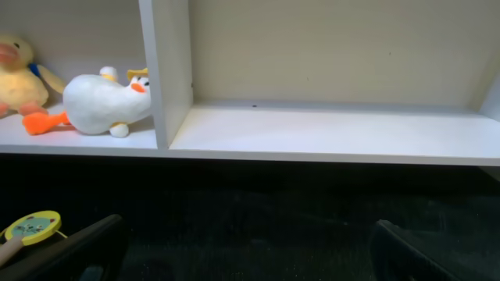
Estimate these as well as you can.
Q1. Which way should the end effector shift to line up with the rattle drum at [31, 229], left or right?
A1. left

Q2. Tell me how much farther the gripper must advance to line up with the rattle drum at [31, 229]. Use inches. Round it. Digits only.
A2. 5

